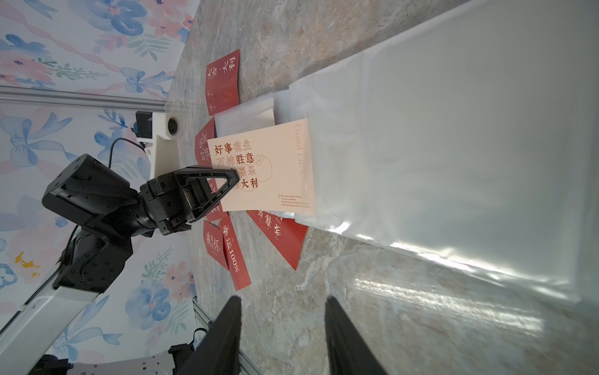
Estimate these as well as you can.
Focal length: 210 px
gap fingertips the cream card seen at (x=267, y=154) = 179 millimetres
